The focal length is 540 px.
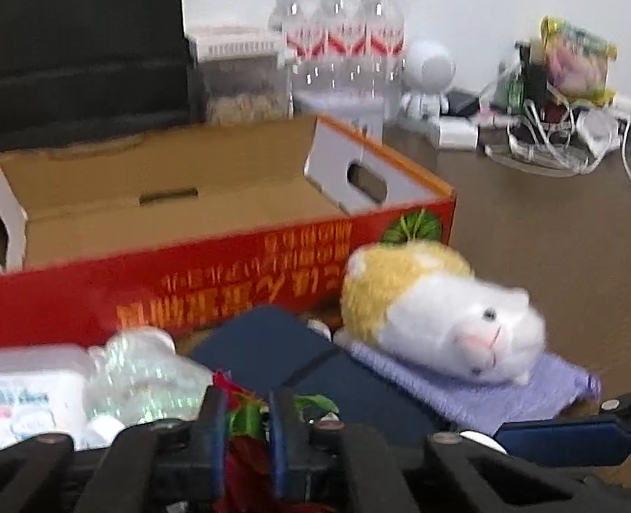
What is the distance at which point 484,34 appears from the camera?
2.667 ft

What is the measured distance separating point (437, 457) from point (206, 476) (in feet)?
0.141

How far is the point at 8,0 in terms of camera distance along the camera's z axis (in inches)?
18.12

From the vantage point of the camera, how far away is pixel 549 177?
2.104 ft

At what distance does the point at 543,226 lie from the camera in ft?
1.674

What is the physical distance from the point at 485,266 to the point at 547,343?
0.338 ft

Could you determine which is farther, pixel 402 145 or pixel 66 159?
pixel 402 145

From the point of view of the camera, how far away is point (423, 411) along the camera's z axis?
0.759ft

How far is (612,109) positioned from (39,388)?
3.401 feet

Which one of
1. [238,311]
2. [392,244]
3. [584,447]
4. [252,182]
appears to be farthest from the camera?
[252,182]

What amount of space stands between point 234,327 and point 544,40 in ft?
2.654

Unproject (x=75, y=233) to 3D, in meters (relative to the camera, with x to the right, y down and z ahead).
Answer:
(-0.212, -0.022, 0.447)

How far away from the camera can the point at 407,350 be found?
0.880 feet

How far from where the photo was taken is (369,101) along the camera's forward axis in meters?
0.656

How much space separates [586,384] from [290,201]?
0.328 metres

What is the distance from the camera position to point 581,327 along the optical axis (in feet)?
1.196

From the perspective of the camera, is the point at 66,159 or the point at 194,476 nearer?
the point at 194,476

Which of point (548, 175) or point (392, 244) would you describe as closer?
point (392, 244)

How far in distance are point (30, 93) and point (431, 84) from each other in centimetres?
54.0

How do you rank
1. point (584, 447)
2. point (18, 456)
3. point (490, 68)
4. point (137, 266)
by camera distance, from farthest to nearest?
point (490, 68), point (137, 266), point (584, 447), point (18, 456)

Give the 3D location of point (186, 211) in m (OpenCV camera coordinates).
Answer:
(-0.119, -0.042, 0.493)

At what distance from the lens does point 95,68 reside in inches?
20.90

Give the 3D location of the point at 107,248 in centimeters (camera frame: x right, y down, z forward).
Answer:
(-17.3, -0.7, 42.8)
